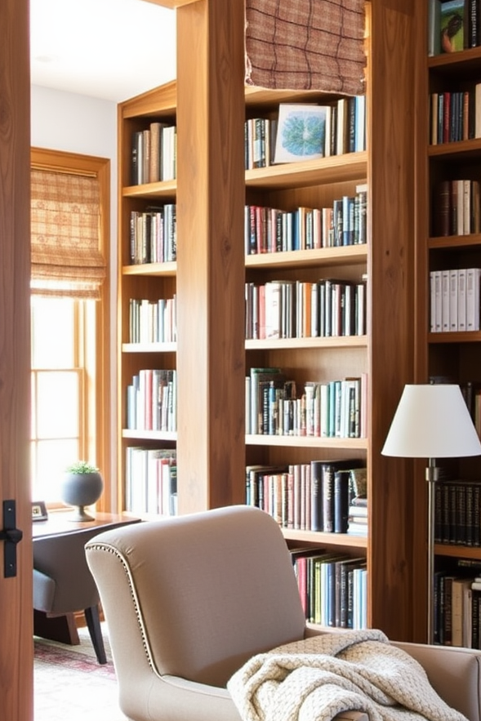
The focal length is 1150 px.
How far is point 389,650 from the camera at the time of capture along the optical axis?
291 centimetres

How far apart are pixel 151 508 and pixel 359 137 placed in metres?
2.10

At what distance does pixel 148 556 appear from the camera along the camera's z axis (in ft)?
9.14

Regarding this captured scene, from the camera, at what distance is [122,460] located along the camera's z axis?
580 centimetres

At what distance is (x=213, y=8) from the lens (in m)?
3.72

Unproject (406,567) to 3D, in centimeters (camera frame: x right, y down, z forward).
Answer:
(65, 82, 453)

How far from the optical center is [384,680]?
2.69 meters

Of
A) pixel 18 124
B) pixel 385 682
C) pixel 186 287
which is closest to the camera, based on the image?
pixel 385 682

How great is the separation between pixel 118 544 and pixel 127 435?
2.87 metres

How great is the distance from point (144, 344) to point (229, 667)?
2.92 m

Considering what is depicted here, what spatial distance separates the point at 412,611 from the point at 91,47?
2.83 m

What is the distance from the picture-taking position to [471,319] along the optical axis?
4.46 m

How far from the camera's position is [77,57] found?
535 cm

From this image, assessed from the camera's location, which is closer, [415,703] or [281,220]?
[415,703]

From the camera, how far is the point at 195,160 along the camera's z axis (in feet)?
12.3

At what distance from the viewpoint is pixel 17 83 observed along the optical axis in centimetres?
316

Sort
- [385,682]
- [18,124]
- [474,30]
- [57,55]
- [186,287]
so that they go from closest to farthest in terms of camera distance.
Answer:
[385,682] → [18,124] → [186,287] → [474,30] → [57,55]

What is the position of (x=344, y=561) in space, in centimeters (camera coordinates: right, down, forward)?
(42, 80, 461)

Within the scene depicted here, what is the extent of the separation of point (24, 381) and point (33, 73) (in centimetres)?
292

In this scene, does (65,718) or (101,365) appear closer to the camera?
(65,718)

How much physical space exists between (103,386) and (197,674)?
11.6 feet

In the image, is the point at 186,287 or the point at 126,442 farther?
the point at 126,442

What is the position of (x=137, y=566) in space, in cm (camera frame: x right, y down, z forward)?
(-25, 50, 277)
